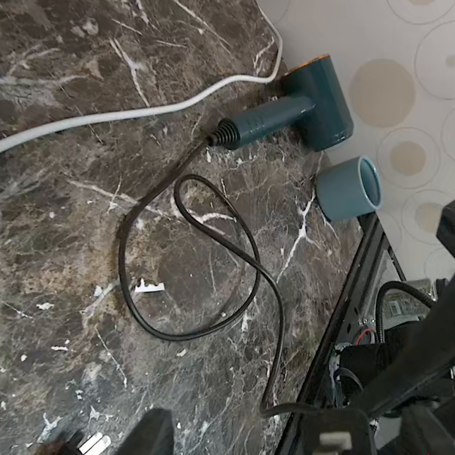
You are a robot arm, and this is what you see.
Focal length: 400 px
Estimate the grey-blue cup's real width, not how big it looks in the image. [mm] A rough figure will do.
Answer: About 97 mm.
What's the spatial distance between the dark green dryer located at (310, 107) and the grey-blue cup located at (349, 190)? [mm] A rough figure will do.
Answer: About 118 mm.
